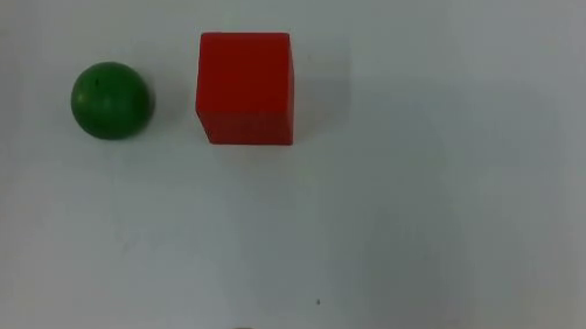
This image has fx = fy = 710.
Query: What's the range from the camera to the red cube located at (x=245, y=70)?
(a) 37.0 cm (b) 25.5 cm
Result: (a) 37.0 cm
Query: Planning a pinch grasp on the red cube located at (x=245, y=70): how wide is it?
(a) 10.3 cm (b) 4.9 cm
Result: (b) 4.9 cm
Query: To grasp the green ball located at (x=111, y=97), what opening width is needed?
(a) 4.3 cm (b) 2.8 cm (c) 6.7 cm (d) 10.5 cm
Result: (a) 4.3 cm
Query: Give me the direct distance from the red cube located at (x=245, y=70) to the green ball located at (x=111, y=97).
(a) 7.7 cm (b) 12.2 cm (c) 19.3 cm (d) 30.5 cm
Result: (a) 7.7 cm
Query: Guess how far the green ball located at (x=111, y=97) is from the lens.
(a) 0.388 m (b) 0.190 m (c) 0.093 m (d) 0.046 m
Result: (a) 0.388 m
